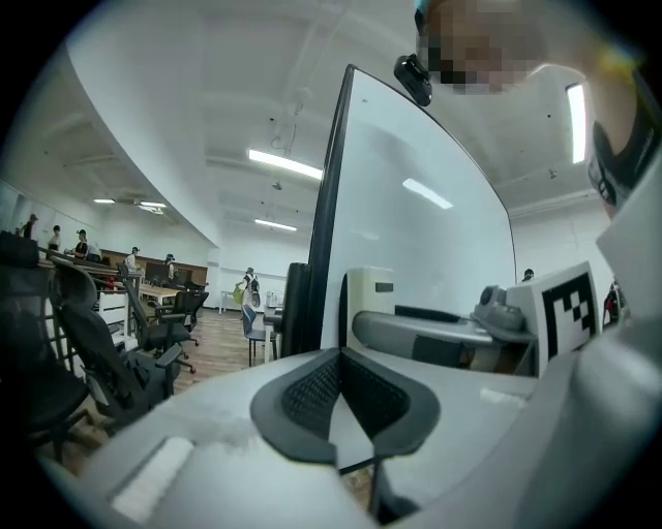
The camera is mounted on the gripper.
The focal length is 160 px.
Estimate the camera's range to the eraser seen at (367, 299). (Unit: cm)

12.9 centimetres.

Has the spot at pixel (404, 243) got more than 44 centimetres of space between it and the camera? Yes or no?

No.

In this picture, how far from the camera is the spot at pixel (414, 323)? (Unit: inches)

3.7 inches.

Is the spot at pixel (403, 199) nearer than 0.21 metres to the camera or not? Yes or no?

No.

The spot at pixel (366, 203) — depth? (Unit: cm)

23.4 centimetres.

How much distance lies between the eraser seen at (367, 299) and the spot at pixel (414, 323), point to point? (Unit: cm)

4.4 centimetres.

